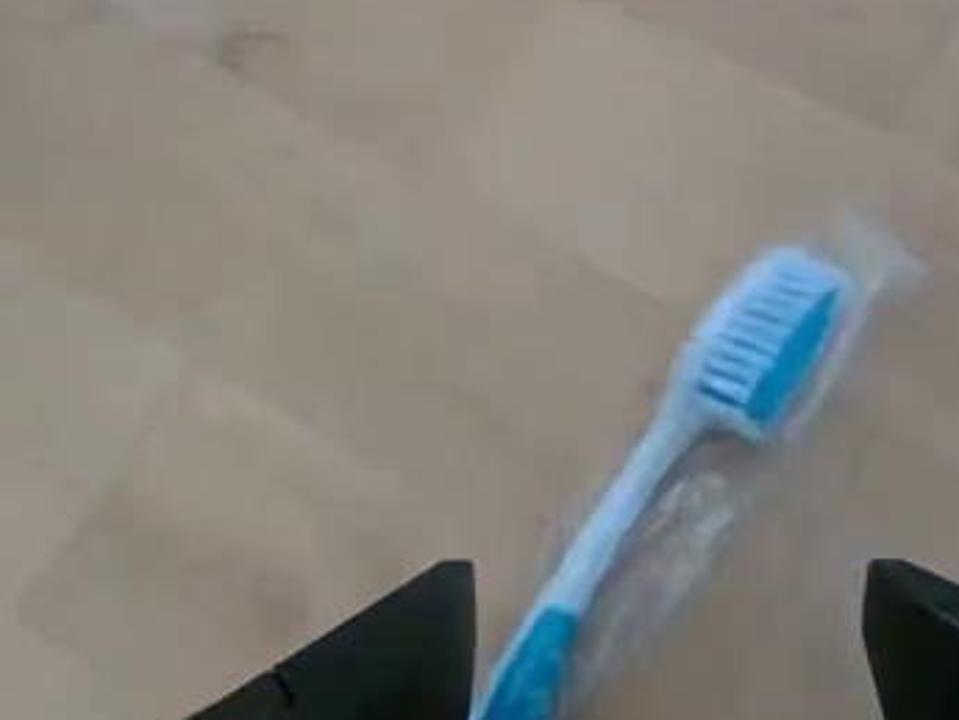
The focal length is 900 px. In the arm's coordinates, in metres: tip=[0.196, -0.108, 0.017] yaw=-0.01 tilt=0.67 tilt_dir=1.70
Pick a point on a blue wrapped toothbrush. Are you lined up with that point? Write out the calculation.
Blue wrapped toothbrush: at (649, 504)
Spot straight below the gripper: (671, 614)
Error right in the picture ≈ -0.003 m
Error up in the picture ≈ 0.016 m
Picture right, in the arm's axes = (cos(yaw), sin(yaw)) = (cos(-0.01), sin(-0.01)) = (1.000, -0.010)
Picture up, in the arm's axes = (-sin(yaw), cos(yaw)) = (0.010, 1.000)
Move = error right × picture right + error up × picture up = -0.003 × (1.000, -0.010) + 0.016 × (0.010, 1.000) = (-0.003, 0.016) m
Target = tip + move = (0.196, -0.108) + (-0.003, 0.016) = (0.193, -0.092) m
Distance to move = √((-0.003)² + 0.016²) = 0.016 m
Lined up (within 0.02 m)? 0.016 < 0.02, so yes
